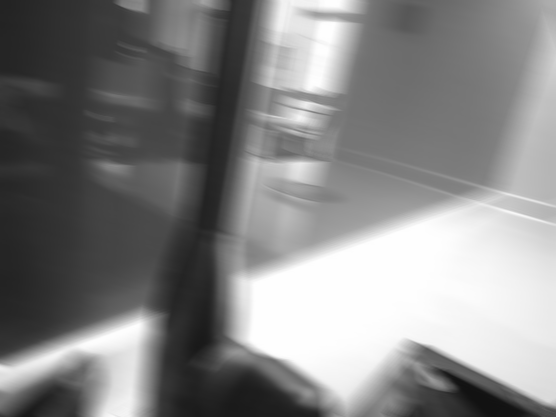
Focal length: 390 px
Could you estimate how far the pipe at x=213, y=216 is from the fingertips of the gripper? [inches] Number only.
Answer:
3.7
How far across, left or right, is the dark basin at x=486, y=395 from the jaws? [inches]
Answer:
7.1 to the right
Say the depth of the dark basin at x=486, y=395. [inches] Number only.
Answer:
13.3
